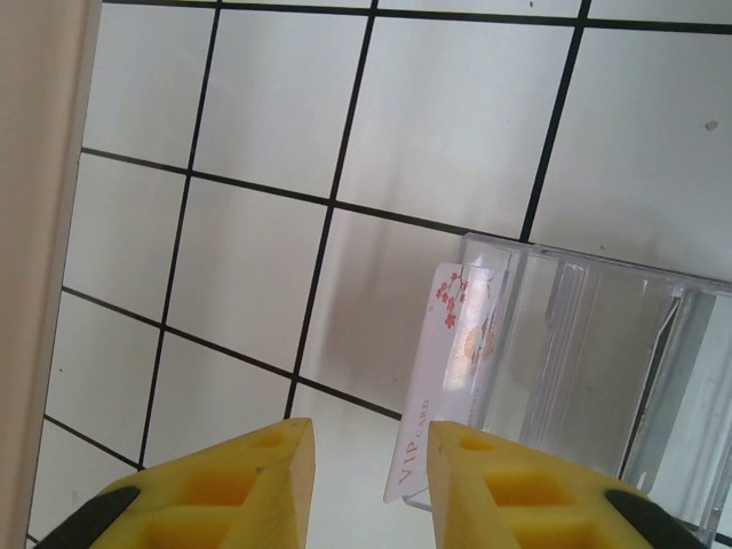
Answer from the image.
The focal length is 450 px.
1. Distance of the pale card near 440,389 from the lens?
~167 mm
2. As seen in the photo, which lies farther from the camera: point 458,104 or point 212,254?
point 212,254
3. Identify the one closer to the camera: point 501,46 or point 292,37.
point 501,46
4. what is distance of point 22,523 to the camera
~350 mm
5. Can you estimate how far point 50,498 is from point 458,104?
~395 mm
